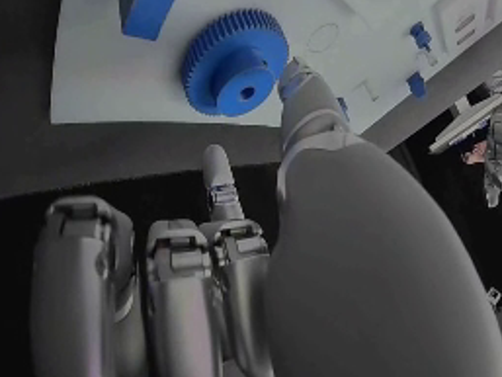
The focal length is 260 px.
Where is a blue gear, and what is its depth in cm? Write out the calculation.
Position in the image: (231, 67)
Opposite edges: (208, 114), (260, 11)
Span in the image = sqrt((260 - 208)^2 + (114 - 11)^2) = 115 px
Real span: about 5.6 cm
Distance = focal length * real span / span in the image = 260 * 5.6 / 115 = 12.7 cm
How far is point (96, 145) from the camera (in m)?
0.137
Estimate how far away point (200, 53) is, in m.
0.110
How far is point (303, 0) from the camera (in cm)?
12.4
